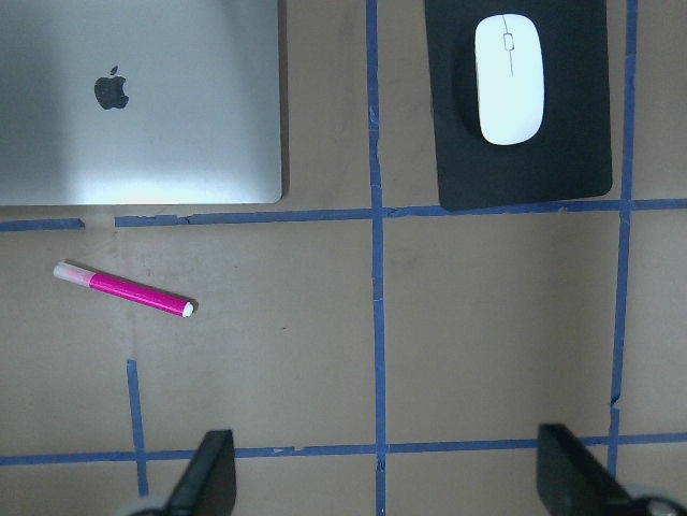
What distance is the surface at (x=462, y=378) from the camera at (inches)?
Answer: It's 19.6 inches away.
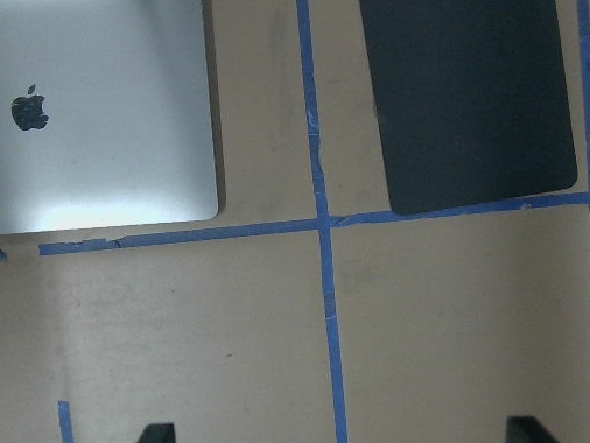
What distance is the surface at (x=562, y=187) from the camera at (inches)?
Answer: It's 18.4 inches away.
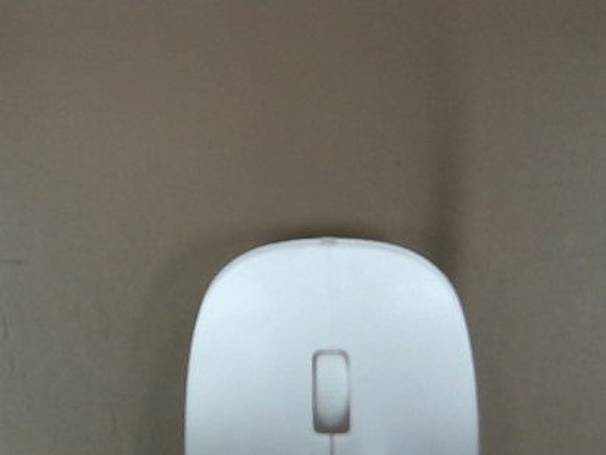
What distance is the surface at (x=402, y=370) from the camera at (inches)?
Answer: It's 5.3 inches away.
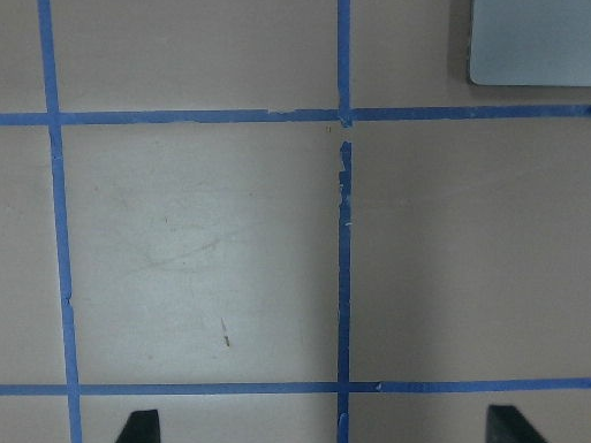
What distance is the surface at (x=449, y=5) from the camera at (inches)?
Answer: It's 16.8 inches away.
